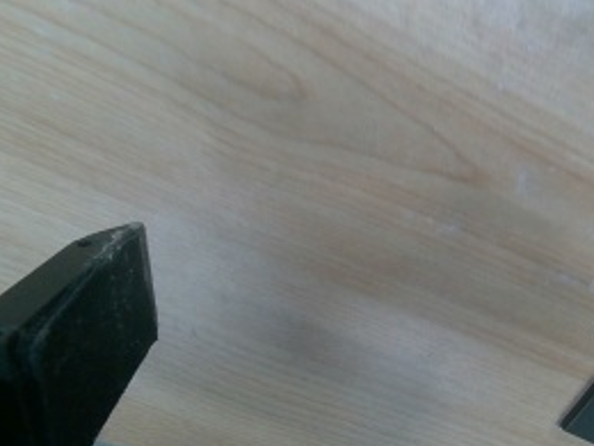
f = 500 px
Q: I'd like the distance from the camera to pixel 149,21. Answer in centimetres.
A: 12.0
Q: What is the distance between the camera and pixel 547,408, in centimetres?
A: 14.5
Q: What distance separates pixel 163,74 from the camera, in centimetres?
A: 12.4
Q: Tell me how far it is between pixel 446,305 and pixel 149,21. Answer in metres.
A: 0.105
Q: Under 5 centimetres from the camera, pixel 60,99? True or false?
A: False
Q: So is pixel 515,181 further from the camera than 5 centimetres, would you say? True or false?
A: True
